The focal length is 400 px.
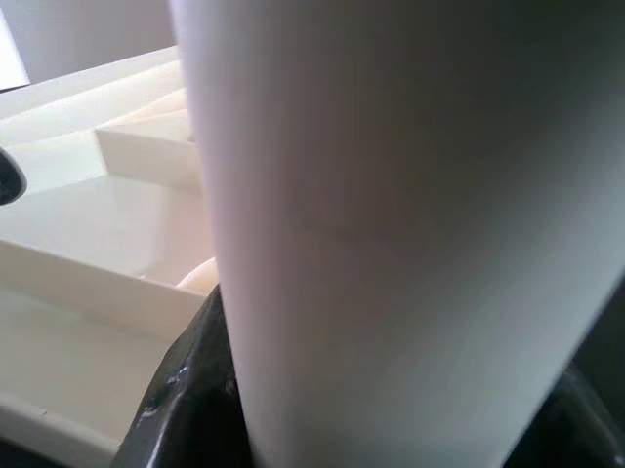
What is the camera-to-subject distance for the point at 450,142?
0.138ft

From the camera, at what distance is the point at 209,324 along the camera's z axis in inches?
2.52

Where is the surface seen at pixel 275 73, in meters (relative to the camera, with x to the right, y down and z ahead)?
(-0.004, -0.017, 0.043)

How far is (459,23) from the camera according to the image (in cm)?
3.7

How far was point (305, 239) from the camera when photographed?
5.0cm

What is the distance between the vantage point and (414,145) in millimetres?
43

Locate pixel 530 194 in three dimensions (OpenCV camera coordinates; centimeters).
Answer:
(2.5, -0.4, 4.4)

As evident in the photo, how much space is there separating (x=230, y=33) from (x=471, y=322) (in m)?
0.05

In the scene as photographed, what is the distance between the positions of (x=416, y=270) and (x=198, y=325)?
3.7cm

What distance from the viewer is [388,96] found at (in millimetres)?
41

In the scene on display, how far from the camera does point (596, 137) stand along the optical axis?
1.65 inches

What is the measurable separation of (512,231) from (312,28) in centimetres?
3.2

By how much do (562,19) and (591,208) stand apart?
22 millimetres

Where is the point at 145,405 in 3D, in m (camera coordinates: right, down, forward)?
(-0.025, 0.026, 0.058)

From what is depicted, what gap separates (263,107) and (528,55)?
2.8 centimetres

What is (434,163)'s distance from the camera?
0.142 feet

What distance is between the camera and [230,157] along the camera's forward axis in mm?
52

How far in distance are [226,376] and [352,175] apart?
0.04 meters
